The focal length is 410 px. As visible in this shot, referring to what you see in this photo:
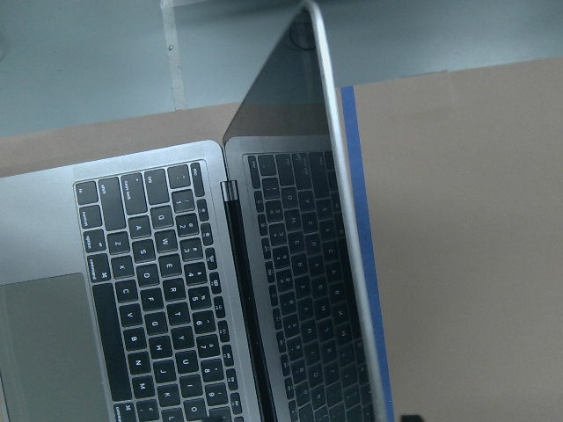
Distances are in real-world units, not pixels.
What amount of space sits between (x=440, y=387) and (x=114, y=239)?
27.6 centimetres

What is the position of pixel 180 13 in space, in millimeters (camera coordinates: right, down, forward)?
(-283, -561, 1148)

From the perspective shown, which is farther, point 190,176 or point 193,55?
point 193,55

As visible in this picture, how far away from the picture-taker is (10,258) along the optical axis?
1.048ft

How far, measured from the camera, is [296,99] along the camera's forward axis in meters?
0.17

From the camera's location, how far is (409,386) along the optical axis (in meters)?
0.32

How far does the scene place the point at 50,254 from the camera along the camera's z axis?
0.32 m

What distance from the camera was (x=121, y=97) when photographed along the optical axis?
3.822 feet

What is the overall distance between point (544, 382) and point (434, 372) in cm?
8.4

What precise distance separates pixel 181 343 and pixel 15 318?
0.13 metres

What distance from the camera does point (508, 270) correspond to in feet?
1.02

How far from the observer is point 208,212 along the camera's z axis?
313 mm

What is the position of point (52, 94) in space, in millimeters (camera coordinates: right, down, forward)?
(-667, -345, 1186)

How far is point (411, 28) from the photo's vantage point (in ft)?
3.74

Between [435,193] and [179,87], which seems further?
[179,87]

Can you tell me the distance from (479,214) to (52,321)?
341 mm

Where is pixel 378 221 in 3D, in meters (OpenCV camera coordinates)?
(0.075, 0.007, 0.316)

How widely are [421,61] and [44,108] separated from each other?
3.584 feet

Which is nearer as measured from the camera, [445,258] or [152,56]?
[445,258]

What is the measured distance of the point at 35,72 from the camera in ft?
3.90

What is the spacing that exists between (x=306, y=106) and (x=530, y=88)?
0.24m
